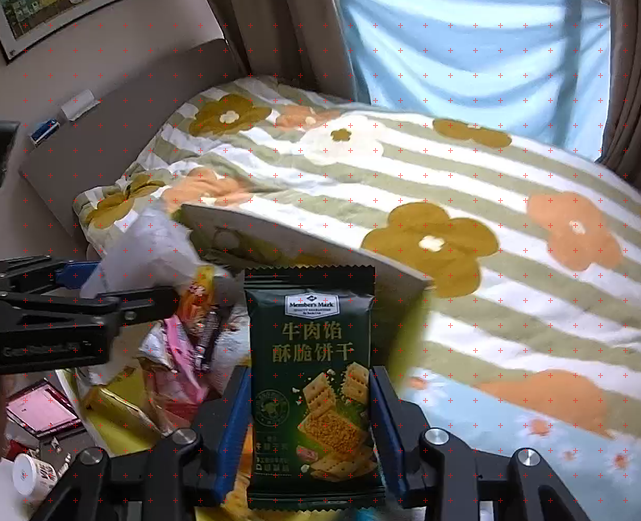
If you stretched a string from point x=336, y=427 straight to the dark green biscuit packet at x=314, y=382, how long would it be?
About 2.0 cm
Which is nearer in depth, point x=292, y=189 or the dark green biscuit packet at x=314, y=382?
The dark green biscuit packet at x=314, y=382
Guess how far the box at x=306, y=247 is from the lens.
About 29.4 cm
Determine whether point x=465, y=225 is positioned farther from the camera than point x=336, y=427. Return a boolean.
True
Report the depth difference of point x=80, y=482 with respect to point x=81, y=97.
About -74.9 cm
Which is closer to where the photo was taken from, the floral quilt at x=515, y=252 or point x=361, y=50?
The floral quilt at x=515, y=252
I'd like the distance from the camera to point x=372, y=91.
About 132.8 cm
